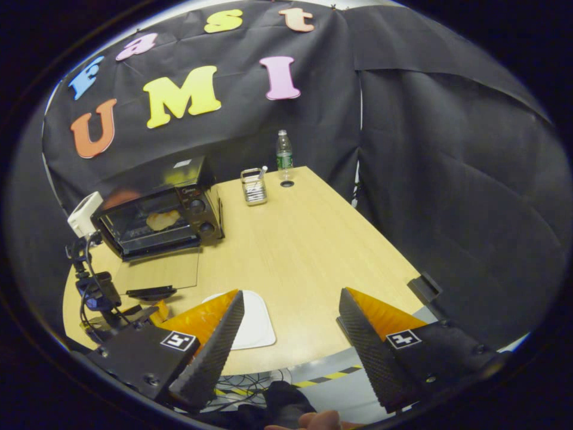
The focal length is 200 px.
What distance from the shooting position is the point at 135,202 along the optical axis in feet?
1.075

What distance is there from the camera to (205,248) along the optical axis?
450 millimetres

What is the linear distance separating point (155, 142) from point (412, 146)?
121.4cm

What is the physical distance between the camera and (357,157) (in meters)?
1.083

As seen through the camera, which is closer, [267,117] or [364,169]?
[267,117]

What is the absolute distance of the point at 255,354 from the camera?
0.226 metres

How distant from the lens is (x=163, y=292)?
296 millimetres

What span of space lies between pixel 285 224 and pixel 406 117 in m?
0.840

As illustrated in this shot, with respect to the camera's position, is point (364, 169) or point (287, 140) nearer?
point (287, 140)

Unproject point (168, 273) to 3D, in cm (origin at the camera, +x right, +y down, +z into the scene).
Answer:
(-28.9, 16.0, 38.1)

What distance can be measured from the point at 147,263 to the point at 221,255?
235mm

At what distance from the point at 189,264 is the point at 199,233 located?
3.61 inches

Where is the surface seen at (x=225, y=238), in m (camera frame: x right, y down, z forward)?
(-0.158, 0.069, 0.478)

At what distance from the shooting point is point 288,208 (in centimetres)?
56.2

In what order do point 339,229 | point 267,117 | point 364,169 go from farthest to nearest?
point 364,169 > point 267,117 > point 339,229

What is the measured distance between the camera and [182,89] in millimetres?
589

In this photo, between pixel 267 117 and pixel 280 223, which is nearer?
pixel 280 223

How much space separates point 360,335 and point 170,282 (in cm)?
42.5

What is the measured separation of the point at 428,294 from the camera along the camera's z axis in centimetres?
25.0

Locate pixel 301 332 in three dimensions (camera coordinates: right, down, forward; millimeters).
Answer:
(23, 218, 257)

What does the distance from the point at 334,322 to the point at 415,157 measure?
2.919 ft

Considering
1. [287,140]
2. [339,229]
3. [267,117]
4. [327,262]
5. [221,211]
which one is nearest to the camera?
[327,262]

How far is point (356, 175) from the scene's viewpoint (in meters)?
1.144
